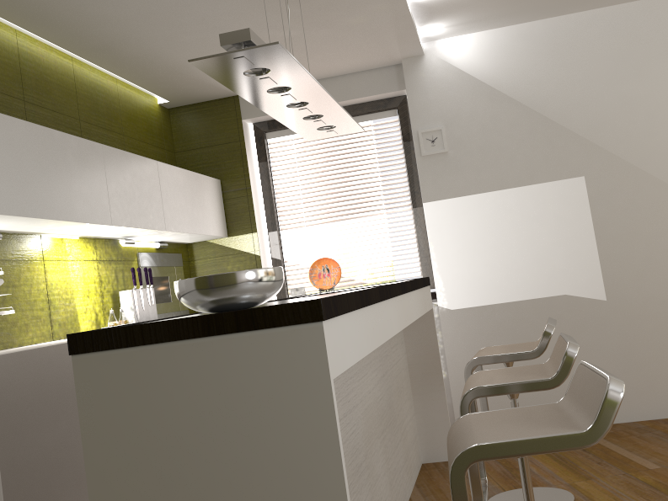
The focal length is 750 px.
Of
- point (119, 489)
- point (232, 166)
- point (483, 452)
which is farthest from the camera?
point (232, 166)

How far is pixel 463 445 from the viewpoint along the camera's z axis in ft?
5.92

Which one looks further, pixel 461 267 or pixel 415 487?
pixel 461 267

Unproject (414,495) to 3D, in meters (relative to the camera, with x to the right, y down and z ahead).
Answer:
(0.43, 1.30, 3.97)

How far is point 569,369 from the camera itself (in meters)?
2.53

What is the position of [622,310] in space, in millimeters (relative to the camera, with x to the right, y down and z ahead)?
(1903, 395, 4877)

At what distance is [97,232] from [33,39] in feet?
3.57

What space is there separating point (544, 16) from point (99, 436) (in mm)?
4200

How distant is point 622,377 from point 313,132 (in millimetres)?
2642

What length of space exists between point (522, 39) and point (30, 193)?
11.0 ft

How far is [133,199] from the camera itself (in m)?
4.18

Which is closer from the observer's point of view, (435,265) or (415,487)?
(415,487)

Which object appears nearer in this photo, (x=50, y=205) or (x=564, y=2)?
(x=50, y=205)

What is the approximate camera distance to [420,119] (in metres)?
5.18

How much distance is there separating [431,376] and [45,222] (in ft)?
7.91

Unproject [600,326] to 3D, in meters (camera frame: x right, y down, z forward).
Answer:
(1.77, 0.50, 4.91)

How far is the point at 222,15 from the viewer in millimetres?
3982

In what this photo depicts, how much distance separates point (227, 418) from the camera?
1.81 m

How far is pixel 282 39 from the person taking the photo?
4.49 m

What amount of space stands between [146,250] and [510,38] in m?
2.84

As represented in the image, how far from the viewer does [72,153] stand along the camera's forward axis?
3625mm

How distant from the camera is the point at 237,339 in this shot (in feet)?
5.93

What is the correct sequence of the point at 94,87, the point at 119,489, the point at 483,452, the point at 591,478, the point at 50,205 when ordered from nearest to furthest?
the point at 483,452 < the point at 119,489 < the point at 50,205 < the point at 591,478 < the point at 94,87
